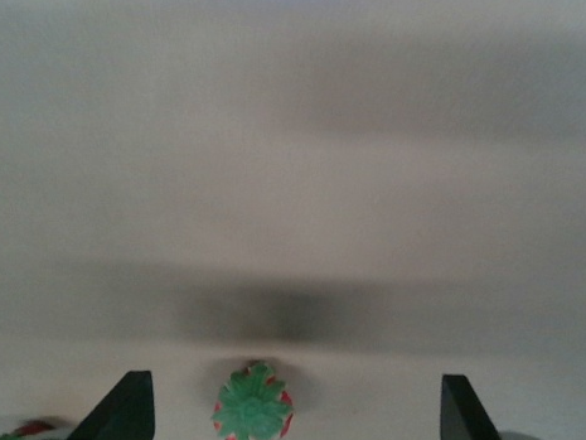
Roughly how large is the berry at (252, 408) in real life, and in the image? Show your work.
Actual size ≈ 3.2 cm
Endpoints: (220, 435), (285, 382)
Size in the image = sqrt((285 - 220)^2 + (435 - 382)^2) = 84 px
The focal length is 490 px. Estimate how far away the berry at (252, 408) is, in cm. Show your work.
Depth = focal length * actual size / size in the image = 490 * 3.2 / 84 = 18.7 cm
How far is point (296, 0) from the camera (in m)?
0.15
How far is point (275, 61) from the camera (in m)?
0.16
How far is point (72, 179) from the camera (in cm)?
17.0
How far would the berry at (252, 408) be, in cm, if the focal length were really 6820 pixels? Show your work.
Depth = focal length * actual size / size in the image = 6820 * 3.2 / 84 = 259.8 cm
